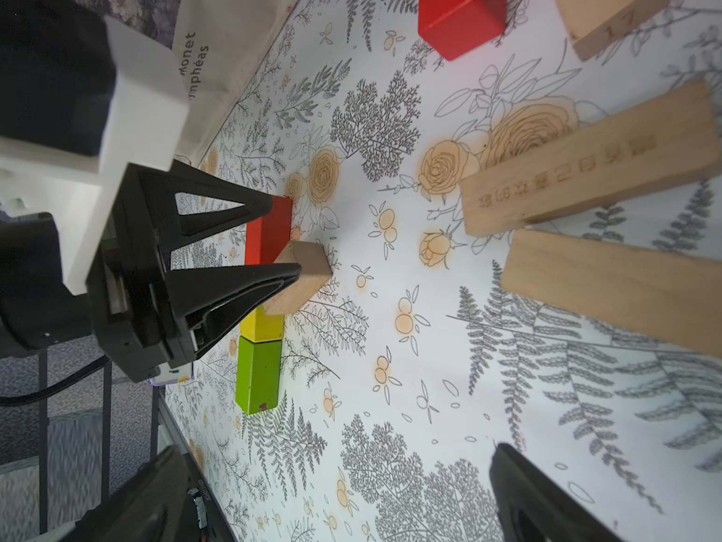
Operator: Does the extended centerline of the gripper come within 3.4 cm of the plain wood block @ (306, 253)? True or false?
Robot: True
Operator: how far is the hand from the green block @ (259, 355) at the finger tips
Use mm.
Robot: The green block @ (259, 355) is 196 mm away.
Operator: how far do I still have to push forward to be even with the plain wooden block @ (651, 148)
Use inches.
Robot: The plain wooden block @ (651, 148): 1.7 in.
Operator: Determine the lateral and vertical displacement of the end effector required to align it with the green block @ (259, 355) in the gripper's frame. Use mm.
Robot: You'd move 68 mm left and 91 mm down.
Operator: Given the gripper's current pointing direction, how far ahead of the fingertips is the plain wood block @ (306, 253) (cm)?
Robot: 15.4 cm in the pointing direction.
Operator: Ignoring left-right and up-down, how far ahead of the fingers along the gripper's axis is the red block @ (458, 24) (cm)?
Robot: 11.1 cm more.
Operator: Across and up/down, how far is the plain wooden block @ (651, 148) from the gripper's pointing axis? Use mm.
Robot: You'd move 98 mm right and 79 mm up.
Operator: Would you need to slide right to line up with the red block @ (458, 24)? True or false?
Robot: True
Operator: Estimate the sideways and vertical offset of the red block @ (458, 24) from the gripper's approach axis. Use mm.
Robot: It's 54 mm right and 121 mm up in the gripper's frame.
